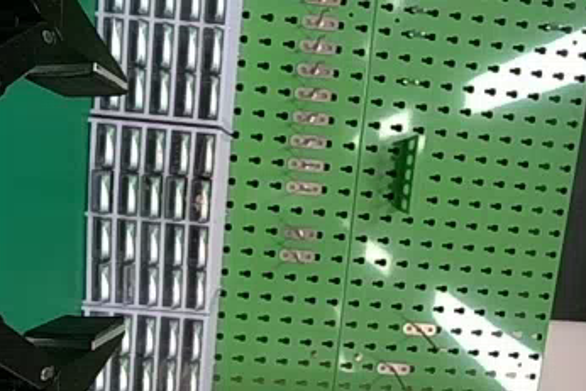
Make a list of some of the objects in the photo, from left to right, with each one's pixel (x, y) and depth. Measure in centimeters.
- small beige component: [287, 254]; 80.7 cm
- small beige component: [293, 187]; 79.4 cm
- small beige component: [295, 234]; 80.4 cm
- small beige component: [297, 141]; 78.5 cm
- small beige component: [298, 165]; 79.0 cm
- small beige component: [300, 117]; 78.1 cm
- small beige component: [312, 46]; 76.9 cm
- small beige component: [320, 22]; 76.5 cm
- small beige component: [322, 95]; 77.8 cm
- small beige component: [322, 71]; 77.4 cm
- small beige component: [385, 368]; 84.5 cm
- green terminal block: [403, 151]; 78.2 cm
- small beige component: [410, 329]; 83.8 cm

